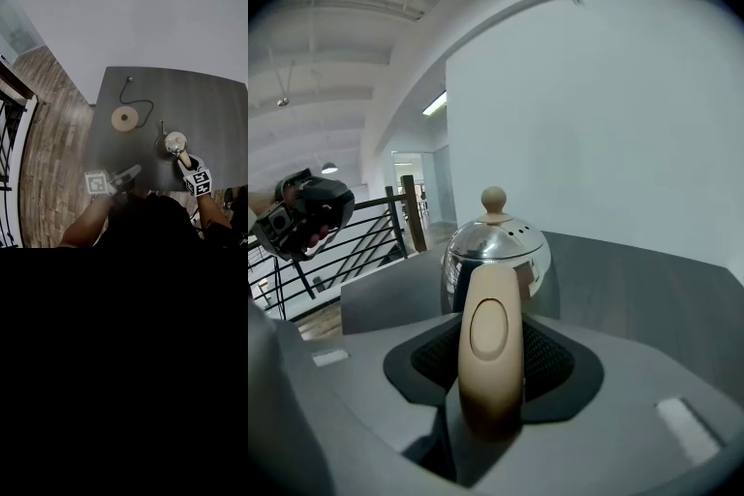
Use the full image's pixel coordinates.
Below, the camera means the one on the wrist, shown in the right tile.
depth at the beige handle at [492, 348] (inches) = 3.2
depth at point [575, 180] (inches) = 20.5
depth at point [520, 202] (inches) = 28.5
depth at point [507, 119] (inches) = 23.4
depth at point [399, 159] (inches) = 136.2
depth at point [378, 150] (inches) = 91.4
